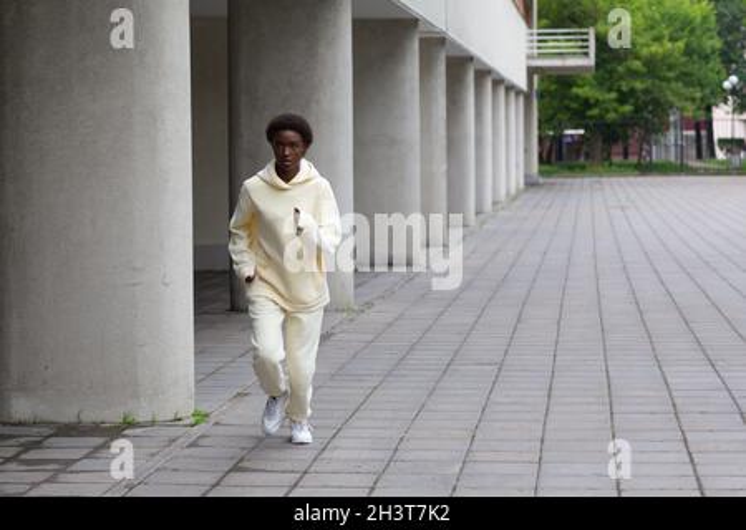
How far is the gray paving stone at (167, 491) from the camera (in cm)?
790.6
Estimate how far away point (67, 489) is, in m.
7.926
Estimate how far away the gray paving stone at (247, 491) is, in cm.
789.1
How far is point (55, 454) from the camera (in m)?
8.891
